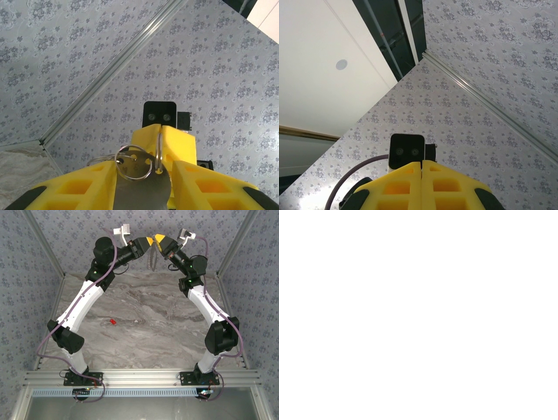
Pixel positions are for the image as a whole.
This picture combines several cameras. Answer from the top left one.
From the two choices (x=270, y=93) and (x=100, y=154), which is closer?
(x=270, y=93)

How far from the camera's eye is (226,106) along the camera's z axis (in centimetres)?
61.2

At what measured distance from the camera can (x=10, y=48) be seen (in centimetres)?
37.9

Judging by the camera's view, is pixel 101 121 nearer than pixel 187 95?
No

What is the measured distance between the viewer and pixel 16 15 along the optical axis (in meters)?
0.337

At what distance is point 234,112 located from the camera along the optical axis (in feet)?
1.979

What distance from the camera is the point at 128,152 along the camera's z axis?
0.106 meters

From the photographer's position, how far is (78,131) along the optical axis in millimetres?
776

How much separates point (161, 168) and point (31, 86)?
0.536m

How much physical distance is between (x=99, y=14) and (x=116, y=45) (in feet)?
0.555

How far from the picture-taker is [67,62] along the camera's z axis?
0.534 metres

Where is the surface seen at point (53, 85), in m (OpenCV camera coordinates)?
(-0.297, -0.065, 0.576)

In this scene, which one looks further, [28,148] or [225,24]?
[28,148]

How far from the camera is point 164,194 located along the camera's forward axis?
0.356ft

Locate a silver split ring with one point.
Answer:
(123,171)

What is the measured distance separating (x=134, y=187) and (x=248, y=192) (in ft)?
0.208

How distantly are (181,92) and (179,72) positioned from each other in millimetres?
77

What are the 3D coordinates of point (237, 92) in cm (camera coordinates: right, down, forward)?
(33.8, -4.7, 60.3)

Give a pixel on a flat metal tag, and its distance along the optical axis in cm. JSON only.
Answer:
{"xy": [140, 188], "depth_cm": 10.5}
